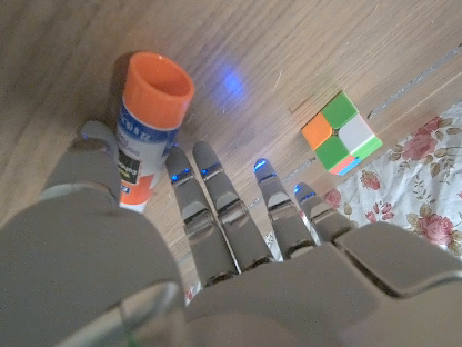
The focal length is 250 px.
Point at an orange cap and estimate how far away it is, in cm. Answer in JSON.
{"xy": [158, 92], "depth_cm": 9.9}
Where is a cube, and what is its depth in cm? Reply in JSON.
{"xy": [341, 138], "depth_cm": 22.3}
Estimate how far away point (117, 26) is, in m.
0.10
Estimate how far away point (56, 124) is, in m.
0.12
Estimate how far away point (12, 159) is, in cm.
11.9
